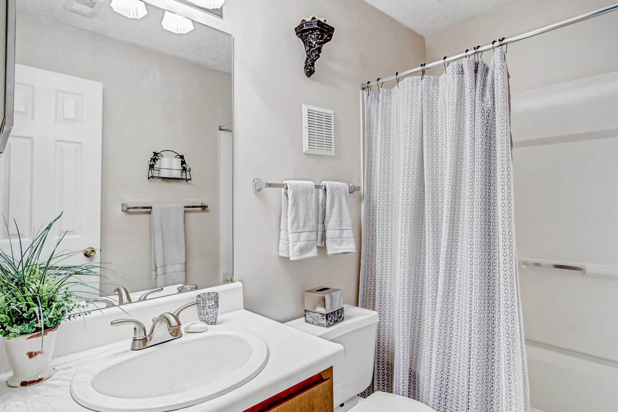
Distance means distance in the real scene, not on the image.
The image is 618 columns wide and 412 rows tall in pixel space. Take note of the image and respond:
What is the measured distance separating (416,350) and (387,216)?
2.25 feet

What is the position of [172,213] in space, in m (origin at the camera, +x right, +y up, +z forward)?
(-0.48, -0.03, 1.22)

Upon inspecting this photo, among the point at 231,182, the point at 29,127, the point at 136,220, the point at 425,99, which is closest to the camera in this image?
the point at 29,127

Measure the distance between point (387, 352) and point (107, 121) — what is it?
162 centimetres

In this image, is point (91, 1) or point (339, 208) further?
point (339, 208)

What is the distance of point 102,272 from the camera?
1058 millimetres

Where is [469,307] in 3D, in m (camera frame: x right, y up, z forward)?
(0.68, -0.43, 1.44)

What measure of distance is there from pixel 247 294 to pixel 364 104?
1205 millimetres

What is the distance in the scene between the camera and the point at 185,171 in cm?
125

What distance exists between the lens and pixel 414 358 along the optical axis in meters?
1.71

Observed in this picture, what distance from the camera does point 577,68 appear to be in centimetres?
178

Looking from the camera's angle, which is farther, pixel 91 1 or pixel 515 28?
pixel 515 28

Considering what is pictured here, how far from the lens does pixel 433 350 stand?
1549 mm

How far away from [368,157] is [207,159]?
94 centimetres

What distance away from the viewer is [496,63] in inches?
54.9

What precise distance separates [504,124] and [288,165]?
0.91 metres

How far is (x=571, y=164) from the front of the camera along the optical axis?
5.74ft

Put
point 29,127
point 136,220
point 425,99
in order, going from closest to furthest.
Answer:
point 29,127
point 136,220
point 425,99

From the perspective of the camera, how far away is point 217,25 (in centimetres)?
135

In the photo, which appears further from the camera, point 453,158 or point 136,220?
point 453,158

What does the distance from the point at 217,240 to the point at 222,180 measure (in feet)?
0.77

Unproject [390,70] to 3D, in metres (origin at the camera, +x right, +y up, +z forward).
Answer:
(0.51, 0.84, 2.13)

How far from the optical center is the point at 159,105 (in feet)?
3.90
